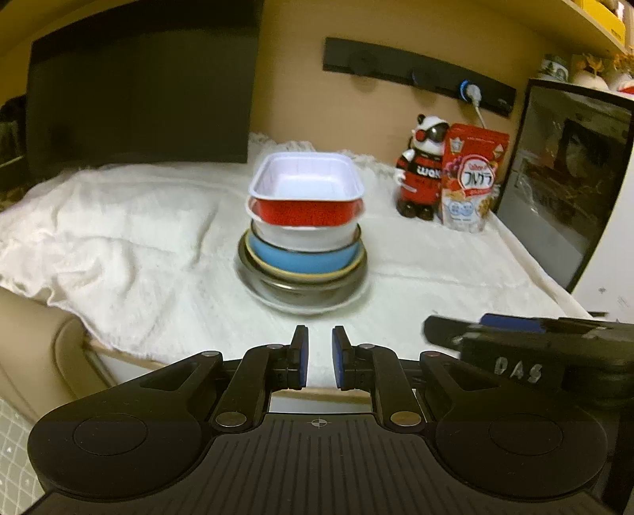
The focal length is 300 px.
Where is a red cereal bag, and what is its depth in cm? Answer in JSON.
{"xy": [472, 182], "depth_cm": 58.7}
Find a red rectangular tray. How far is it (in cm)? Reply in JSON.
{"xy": [307, 209], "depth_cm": 28.8}
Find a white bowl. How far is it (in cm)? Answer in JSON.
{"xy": [305, 238], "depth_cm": 31.5}
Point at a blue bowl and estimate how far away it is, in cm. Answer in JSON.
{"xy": [301, 261], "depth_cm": 32.9}
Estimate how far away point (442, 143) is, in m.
0.547
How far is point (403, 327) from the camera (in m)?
0.377
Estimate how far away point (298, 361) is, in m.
0.100
